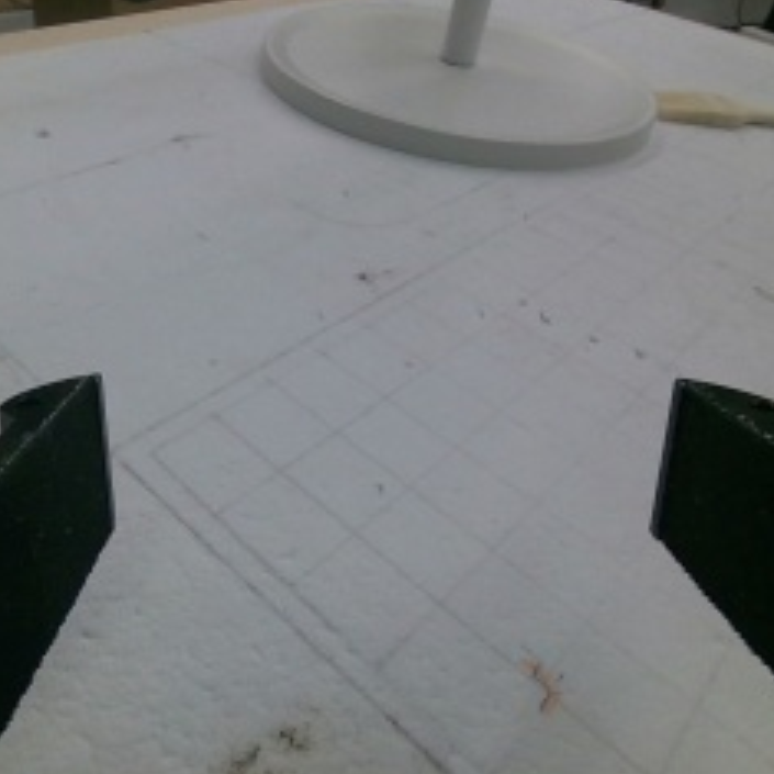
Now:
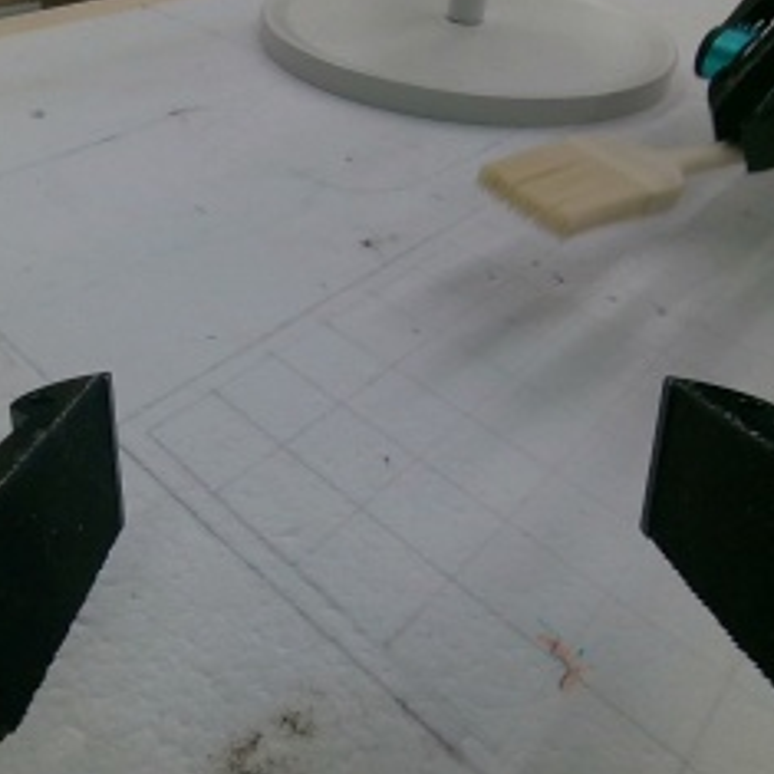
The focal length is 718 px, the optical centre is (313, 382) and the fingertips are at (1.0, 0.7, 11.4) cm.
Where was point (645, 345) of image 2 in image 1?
[624, 385]
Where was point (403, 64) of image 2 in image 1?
[398, 102]
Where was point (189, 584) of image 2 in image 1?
[191, 602]
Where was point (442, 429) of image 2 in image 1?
[433, 460]
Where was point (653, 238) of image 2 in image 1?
[633, 284]
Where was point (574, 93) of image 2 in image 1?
[560, 140]
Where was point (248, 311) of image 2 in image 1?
[248, 338]
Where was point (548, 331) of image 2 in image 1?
[533, 368]
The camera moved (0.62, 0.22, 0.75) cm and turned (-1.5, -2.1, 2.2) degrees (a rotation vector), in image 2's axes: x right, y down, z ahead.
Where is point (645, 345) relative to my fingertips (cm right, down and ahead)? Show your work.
Match in image 1: (624, 385)
Lens distortion: small
Corrected for the turn = (624, 385) rotated by (1.5, 2.1, -2.2) degrees = (655, 353)
Disparity in x = 655 - 645 = 10 px
Pixels from centre = 655 - 313 = 342 px
Depth = (focal length * move right - pixels from centre * move ahead) / disparity = (718 * 0.62 - 342 * 0.75) / 10 = (445.16 - 256.5) / 10 = 188.66 / 10 = 18.9 cm
Right of the camera = (x - centre x) * depth / focal length = (645 - 313) * 18.9 / 718 = 8.7 cm
Down from the camera = (y - centre y) * depth / focal length = (345 - 382) * 18.9 / 718 = -1.0 cm
Offset = (right, down, depth) - fingertips = (8.7, -1.0, 18.9) - (1.0, 0.7, 11.4) = (7.7, -1.7, 7.5) cm
Would closing now pinch that exact spot? no
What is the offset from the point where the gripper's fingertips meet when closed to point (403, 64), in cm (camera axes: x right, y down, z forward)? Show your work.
Match in image 1: (398, 102)
Lens distortion: small, but the point shifts too little to triangulate reliably
Depth by eye: about 31.4 cm
Right of the camera = (x - centre x) * depth / focal length = (403 - 313) * 31.4 / 718 = 3.9 cm
Down from the camera = (y - centre y) * depth / focal length = (64 - 382) * 31.4 / 718 = -13.9 cm
Offset = (right, down, depth) - fingertips = (3.9, -13.9, 31.4) - (1.0, 0.7, 11.4) = (2.9, -14.6, 20.0) cm
Would closing now pinch that exact spot? no
